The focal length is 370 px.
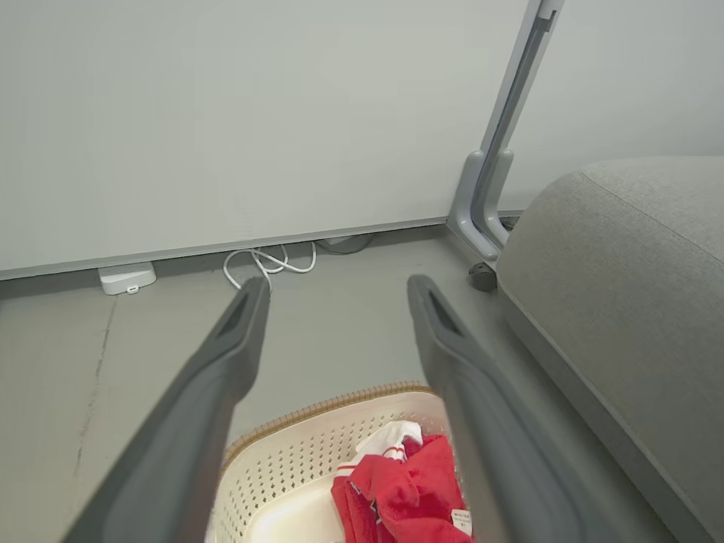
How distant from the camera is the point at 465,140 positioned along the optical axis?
0.738 m

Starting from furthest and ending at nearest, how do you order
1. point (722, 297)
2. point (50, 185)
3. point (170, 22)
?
point (50, 185), point (170, 22), point (722, 297)

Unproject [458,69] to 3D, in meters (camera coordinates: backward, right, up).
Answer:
(-0.632, 0.170, 0.352)

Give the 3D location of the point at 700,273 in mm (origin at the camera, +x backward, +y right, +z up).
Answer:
(-372, 343, -2)

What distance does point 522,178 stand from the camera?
2.844ft

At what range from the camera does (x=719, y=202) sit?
0.421 meters

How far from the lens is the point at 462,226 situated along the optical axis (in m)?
0.848

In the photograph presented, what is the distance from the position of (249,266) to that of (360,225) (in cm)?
25.0

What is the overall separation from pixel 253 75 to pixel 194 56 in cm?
8.2

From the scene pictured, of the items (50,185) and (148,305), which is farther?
(148,305)

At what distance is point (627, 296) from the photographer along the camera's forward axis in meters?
0.430

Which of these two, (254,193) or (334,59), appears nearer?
(334,59)

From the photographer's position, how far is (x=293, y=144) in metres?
0.615

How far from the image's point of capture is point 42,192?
518 mm

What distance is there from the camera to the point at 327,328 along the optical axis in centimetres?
66.8

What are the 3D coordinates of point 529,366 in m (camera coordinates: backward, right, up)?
(-0.659, 0.296, -0.167)

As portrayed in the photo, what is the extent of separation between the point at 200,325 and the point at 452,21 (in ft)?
2.148

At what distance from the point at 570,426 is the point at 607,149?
0.682 meters

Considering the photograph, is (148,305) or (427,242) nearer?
(148,305)

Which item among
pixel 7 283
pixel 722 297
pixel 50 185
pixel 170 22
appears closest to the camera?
pixel 722 297

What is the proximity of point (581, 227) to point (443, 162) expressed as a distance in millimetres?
338

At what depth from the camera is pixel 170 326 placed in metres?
0.624

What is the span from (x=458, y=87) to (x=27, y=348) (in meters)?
0.846
